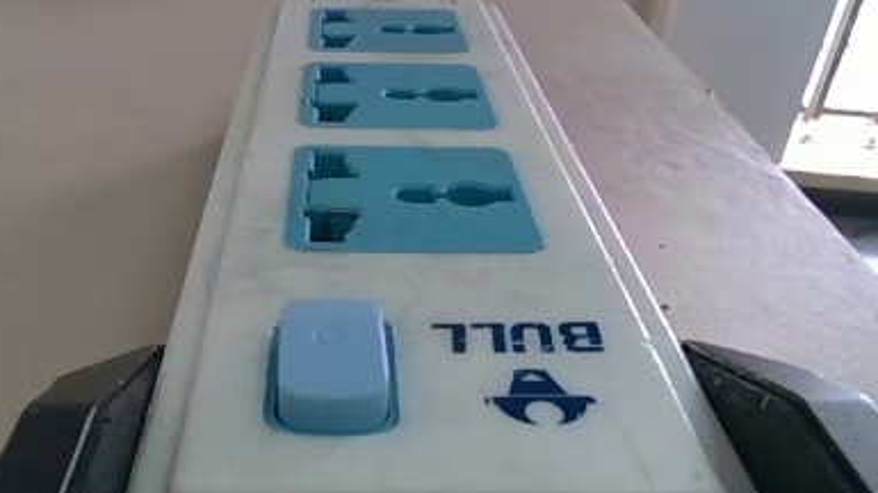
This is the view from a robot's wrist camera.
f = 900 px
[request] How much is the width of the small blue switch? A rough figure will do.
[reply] 0.01m.
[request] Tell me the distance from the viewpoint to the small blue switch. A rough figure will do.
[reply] 0.09m.
